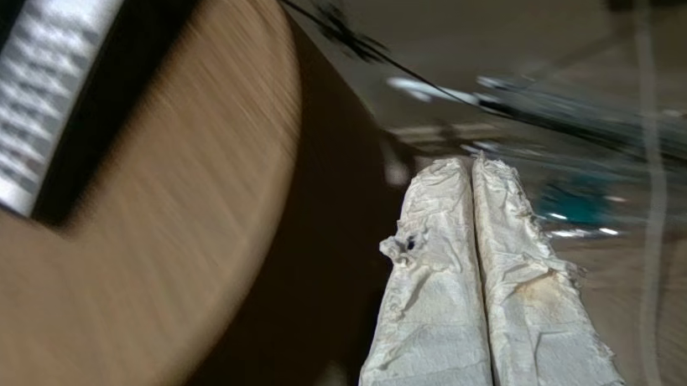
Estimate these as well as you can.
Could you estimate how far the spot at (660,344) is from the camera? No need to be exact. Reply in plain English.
I'd say 70 cm.
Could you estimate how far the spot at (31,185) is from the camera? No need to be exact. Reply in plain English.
I'd say 37 cm.
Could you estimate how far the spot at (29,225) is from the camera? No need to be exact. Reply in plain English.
I'd say 41 cm.
